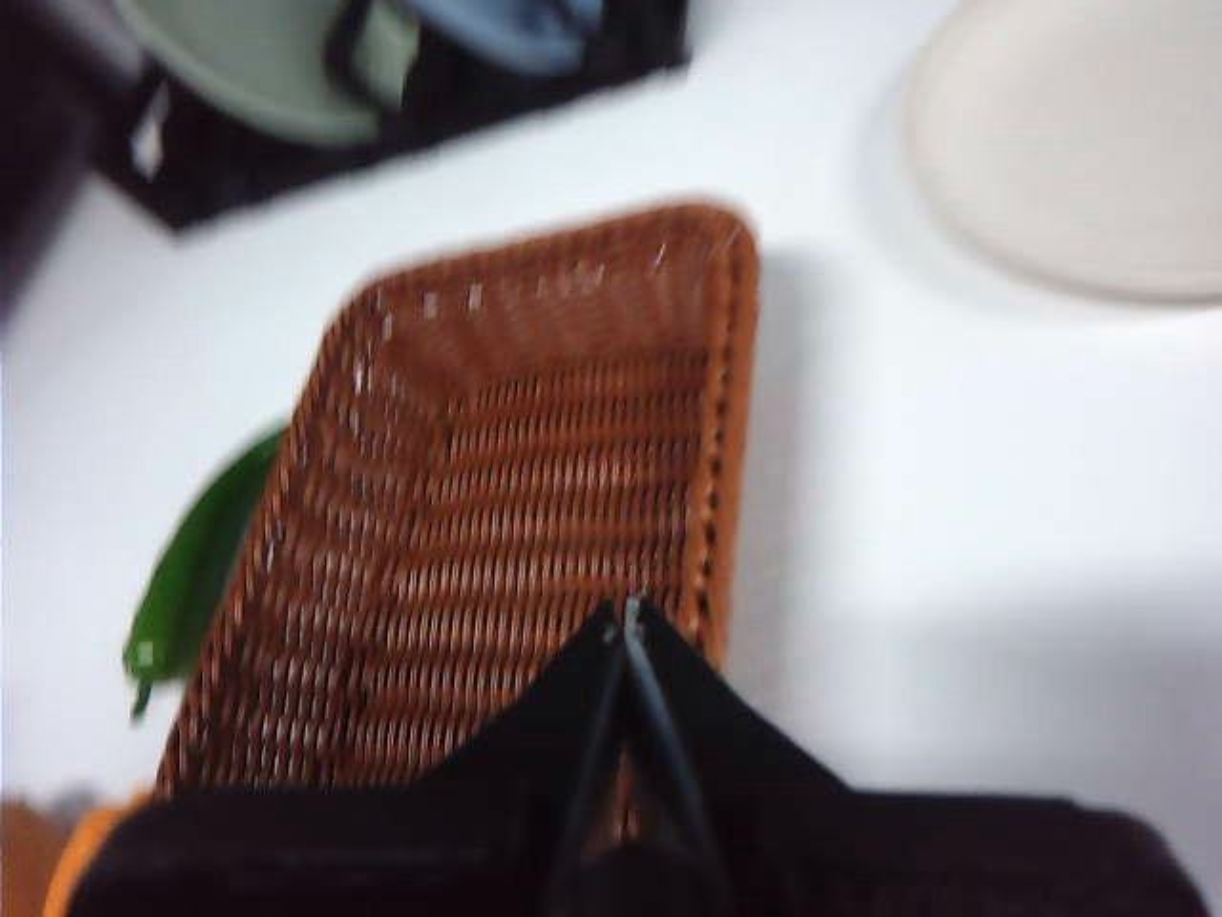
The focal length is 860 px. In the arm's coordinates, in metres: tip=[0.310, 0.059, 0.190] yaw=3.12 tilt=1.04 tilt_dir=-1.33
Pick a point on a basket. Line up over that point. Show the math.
Basket: at (503, 503)
Where the gripper would land: (847, 861)
Error right in the picture ≈ -0.116 m
Error up in the picture ≈ 0.138 m
Picture right, in the arm's axes = (cos(yaw), sin(yaw)) = (cos(3.12), sin(3.12)) = (-1.000, 0.022)
Picture up, in the arm's axes = (-sin(yaw), cos(yaw)) = (-0.022, -1.000)
Move = error right × picture right + error up × picture up = -0.116 × (-1.000, 0.022) + 0.138 × (-0.022, -1.000) = (0.113, -0.141) m
Goal = tip + move = (0.310, 0.059) + (0.113, -0.141) = (0.423, -0.082) m
Length of the move = √(0.113² + (-0.141)²) = 0.181 m
Lined up to begin with (within 0.02 m)? 0.181 ≥ 0.02, so no
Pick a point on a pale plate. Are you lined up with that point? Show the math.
Pale plate: at (1070, 144)
Where the gripper would land: (847, 861)
Error right in the picture ≈ 0.119 m
Error up in the picture ≈ 0.233 m
Picture right, in the arm's axes = (cos(yaw), sin(yaw)) = (cos(3.12), sin(3.12)) = (-1.000, 0.022)
Picture up, in the arm's axes = (-sin(yaw), cos(yaw)) = (-0.022, -1.000)
Move = error right × picture right + error up × picture up = 0.119 × (-1.000, 0.022) + 0.233 × (-0.022, -1.000) = (-0.124, -0.230) m
Goal = tip + move = (0.310, 0.059) + (-0.124, -0.230) = (0.186, -0.171) m
Length of the move = √((-0.124)² + (-0.230)²) = 0.261 m
Lined up (within 0.02 m)? 0.261 ≥ 0.02, so no
